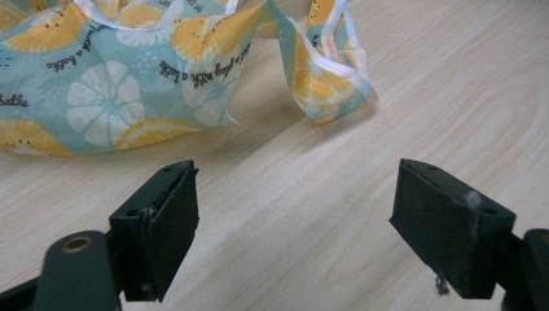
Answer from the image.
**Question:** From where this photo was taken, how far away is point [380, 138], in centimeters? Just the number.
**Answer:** 15.3

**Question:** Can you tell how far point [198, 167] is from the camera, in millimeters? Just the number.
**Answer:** 144

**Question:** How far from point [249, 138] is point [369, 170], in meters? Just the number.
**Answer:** 0.065

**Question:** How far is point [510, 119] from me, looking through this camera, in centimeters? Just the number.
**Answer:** 15.9

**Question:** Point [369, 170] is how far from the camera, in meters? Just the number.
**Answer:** 0.142

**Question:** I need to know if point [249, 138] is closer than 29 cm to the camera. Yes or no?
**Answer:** yes

